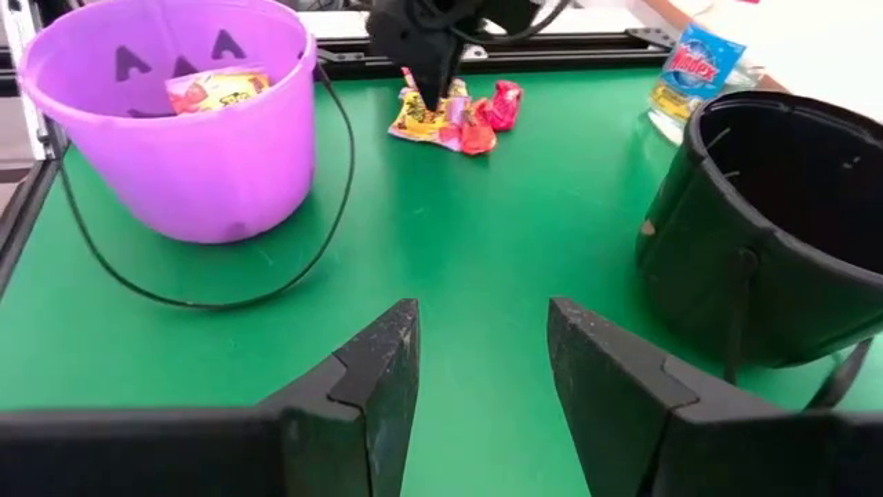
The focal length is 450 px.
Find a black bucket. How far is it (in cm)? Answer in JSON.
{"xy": [762, 236], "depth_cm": 23.3}
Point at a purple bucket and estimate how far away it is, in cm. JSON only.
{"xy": [207, 173], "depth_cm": 27.9}
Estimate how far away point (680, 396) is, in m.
0.06
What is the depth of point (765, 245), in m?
0.23
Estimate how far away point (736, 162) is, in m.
0.36
